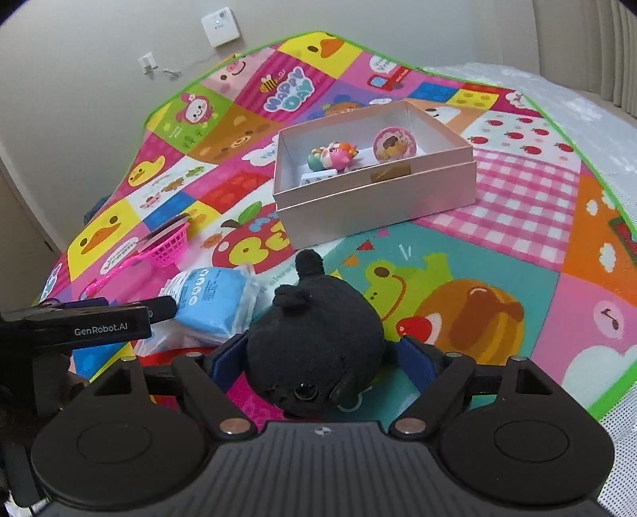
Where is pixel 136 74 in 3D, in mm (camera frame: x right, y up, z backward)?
(-891, 929, -982)

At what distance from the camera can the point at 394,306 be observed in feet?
0.72

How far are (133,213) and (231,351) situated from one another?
1.885ft

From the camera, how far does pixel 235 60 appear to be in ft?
2.16

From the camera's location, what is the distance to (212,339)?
211 mm

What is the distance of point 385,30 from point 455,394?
52.39 inches

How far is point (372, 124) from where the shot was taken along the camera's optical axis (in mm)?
398

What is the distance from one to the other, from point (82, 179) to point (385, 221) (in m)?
1.98

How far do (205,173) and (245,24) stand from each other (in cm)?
89.4

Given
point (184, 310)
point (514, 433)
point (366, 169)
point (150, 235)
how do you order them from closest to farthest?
point (514, 433) → point (184, 310) → point (366, 169) → point (150, 235)

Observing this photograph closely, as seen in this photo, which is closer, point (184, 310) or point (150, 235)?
point (184, 310)

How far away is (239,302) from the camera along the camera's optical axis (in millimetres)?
222

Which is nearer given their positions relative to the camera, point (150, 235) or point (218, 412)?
point (218, 412)

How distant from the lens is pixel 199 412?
61 millimetres

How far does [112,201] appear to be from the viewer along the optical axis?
0.62 meters

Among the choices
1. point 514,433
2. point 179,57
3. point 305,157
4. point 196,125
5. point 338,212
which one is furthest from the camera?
point 179,57

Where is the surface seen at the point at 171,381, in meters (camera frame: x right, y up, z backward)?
(-0.047, -0.036, -0.079)

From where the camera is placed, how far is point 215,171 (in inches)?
21.20

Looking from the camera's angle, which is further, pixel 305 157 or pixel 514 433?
pixel 305 157

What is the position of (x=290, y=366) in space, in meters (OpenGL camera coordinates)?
(-0.013, -0.039, -0.115)

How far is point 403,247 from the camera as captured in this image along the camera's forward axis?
0.858 feet

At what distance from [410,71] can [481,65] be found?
0.52m

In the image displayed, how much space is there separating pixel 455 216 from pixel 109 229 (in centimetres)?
63.5
